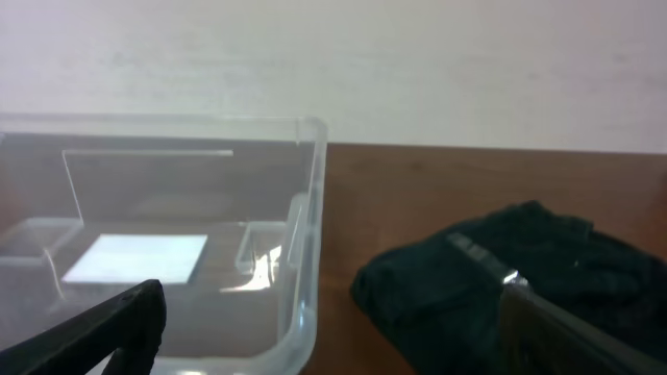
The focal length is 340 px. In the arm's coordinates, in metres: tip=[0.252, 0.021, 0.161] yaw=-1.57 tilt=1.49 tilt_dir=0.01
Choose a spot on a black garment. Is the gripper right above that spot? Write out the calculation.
Black garment: at (427, 292)
Where the gripper would land: below the picture
Gap right in the picture ≈ 0.064 m
Gap up in the picture ≈ 0.109 m
Picture right, in the arm's axes = (cos(yaw), sin(yaw)) = (cos(-1.57), sin(-1.57)) = (0.001, -1.000)
Picture up, in the arm's axes = (-sin(yaw), cos(yaw)) = (1.000, 0.001)
Move = gap right * picture right + gap up * picture up = 0.064 * (0.001, -1.000) + 0.109 * (1.000, 0.001) = (0.109, -0.064) m
New position = tip + move = (0.252, 0.021) + (0.109, -0.064) = (0.361, -0.043) m
Distance to move = sqrt(0.109^2 + (-0.064)^2) = 0.126 m
Lined up (within 0.02 m)? 0.126 >= 0.02, so no
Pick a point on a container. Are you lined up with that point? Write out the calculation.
Container: at (174, 199)
Where the gripper would land: below the picture
Gap right in the picture ≈ -0.185 m
Gap up in the picture ≈ 0.260 m
Picture right, in the arm's axes = (cos(yaw), sin(yaw)) = (cos(-1.57), sin(-1.57)) = (0.001, -1.000)
Picture up, in the arm's axes = (-sin(yaw), cos(yaw)) = (1.000, 0.001)
Move = gap right * picture right + gap up * picture up = -0.185 * (0.001, -1.000) + 0.260 * (1.000, 0.001) = (0.260, 0.185) m
New position = tip + move = (0.252, 0.021) + (0.260, 0.185) = (0.512, 0.206) m
Distance to move = sqrt(0.260^2 + 0.185^2) = 0.319 m
Lined up (within 0.02 m)? 0.319 >= 0.02, so no
